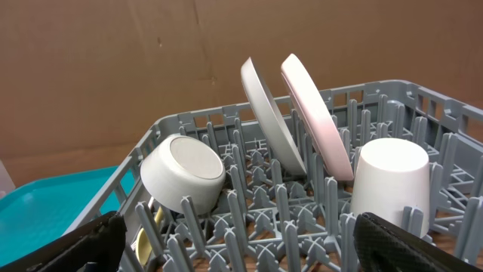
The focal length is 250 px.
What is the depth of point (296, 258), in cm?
22.8
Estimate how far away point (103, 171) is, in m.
0.53
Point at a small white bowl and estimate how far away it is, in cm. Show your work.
Pixel: (182, 167)
Edges: (156, 147), (214, 205)
Span in pixels = √((214 − 156)² + (205 − 147)²) = 82 px
True span ≈ 10.7 cm
Distance = focal length × true span ÷ span in pixels = 250 × 10.7 ÷ 82 = 32.6 cm
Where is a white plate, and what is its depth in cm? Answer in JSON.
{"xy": [264, 106], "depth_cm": 27.5}
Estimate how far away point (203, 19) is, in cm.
53.8
